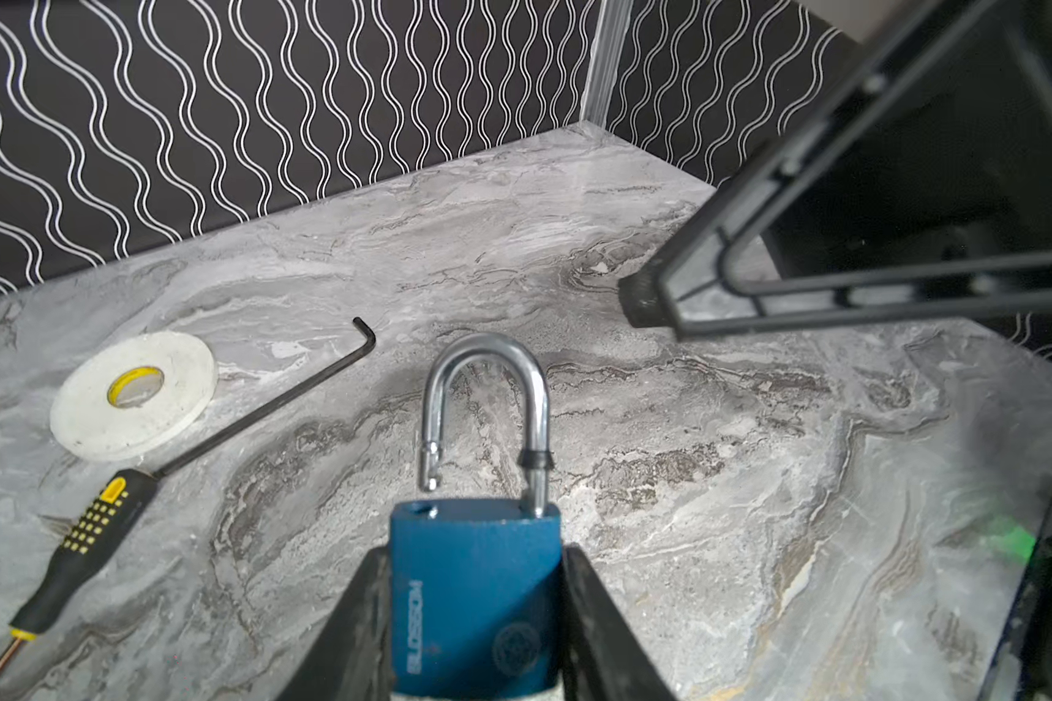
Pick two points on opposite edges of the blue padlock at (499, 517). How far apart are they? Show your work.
True span: about 3.6 cm
Edge pixels: (390, 517), (559, 517)
Span in pixels = 559 - 390 = 169 px
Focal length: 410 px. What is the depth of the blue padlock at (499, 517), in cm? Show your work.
Distance = focal length * true span / span in pixels = 410 * 3.6 / 169 = 8.7 cm
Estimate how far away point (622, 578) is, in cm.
28.0
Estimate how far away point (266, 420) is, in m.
0.34
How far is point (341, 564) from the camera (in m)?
0.28
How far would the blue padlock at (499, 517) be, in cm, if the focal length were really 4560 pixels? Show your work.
Distance = focal length * true span / span in pixels = 4560 * 3.6 / 169 = 97.1 cm
